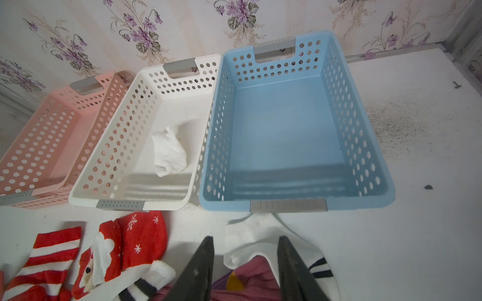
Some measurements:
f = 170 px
As the frame is displayed, does the blue basket at pixel (292, 145) sit down or up from the white sock at pixel (253, 235)?
=> Up
Which way in the frame, right or left, does the blue basket at pixel (292, 145) need to be nudged to align with the gripper?
=> Left
Is the end effector's horizontal position to the left of the white sock at pixel (253, 235)? (yes/no)
=> Yes
